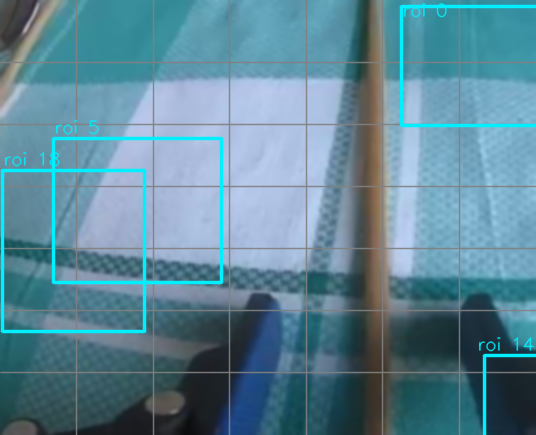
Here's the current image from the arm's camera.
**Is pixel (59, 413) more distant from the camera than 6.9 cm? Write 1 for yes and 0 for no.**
1

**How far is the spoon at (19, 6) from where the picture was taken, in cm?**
23.2 cm

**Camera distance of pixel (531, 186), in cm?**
13.9 cm

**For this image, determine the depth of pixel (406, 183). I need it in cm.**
14.8 cm

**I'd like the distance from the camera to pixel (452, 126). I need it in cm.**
15.6 cm

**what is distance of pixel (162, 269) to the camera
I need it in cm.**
14.8 cm

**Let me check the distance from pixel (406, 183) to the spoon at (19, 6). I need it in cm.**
22.0 cm

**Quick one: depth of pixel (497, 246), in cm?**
13.1 cm

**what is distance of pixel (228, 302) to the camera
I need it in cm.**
13.9 cm

